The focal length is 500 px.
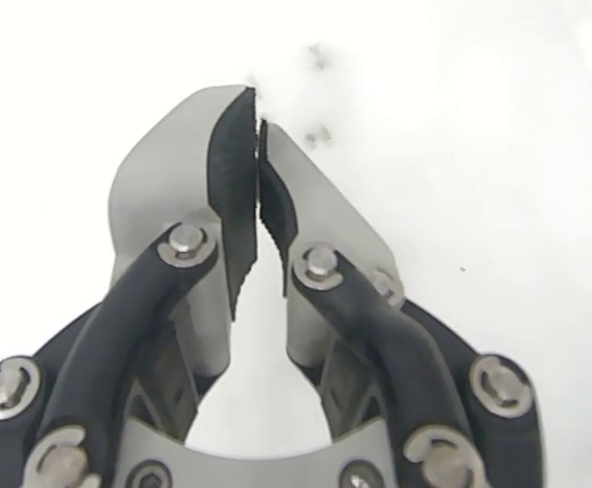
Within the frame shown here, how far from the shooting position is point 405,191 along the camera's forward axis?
16.3 cm

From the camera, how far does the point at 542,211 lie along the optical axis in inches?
6.29

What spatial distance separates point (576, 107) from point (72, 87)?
0.566 feet

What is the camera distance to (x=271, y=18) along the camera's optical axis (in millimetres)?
161

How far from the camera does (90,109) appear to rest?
6.79 inches

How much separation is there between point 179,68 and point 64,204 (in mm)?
65

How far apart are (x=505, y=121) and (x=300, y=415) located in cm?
11.6

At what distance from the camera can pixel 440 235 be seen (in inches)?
6.46

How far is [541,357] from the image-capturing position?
16.6 centimetres

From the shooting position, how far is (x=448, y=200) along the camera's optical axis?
162 millimetres

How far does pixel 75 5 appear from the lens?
0.17 m

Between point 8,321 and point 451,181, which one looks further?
point 8,321

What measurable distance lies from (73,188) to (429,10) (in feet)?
0.46

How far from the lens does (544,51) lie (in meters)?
0.15

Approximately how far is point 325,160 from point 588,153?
8.2 centimetres

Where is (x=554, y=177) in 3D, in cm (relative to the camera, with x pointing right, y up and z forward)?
(8.1, 2.1, 15.8)

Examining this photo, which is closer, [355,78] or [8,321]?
[355,78]

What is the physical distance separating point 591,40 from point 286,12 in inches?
3.91

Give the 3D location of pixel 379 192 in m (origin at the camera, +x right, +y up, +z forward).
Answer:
(0.027, 0.017, 0.164)

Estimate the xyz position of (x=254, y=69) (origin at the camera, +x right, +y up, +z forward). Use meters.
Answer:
(-0.014, 0.059, 0.164)
